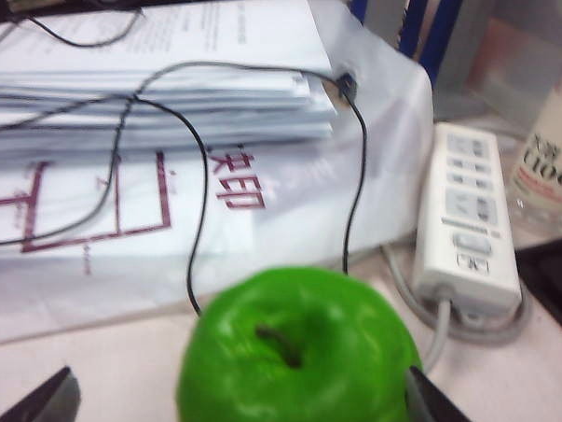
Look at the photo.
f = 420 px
farther item, pixel (136,35) vs pixel (541,177): pixel (136,35)
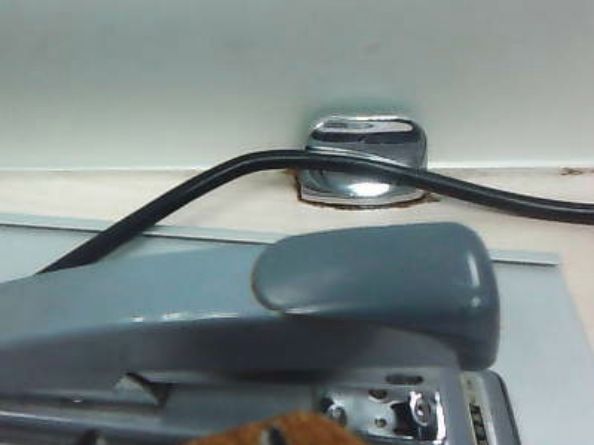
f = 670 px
farther item, pixel (201,208) vs pixel (496,439): pixel (201,208)
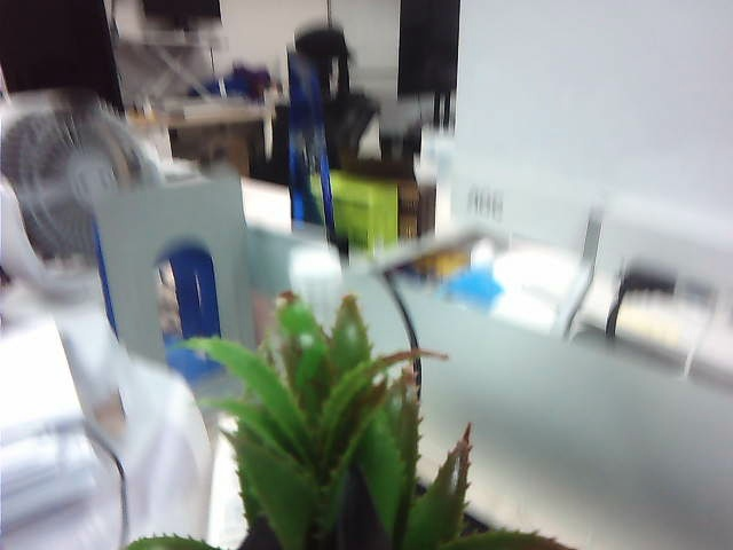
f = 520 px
farther item, pixel (690,126) vs pixel (118,170): pixel (118,170)
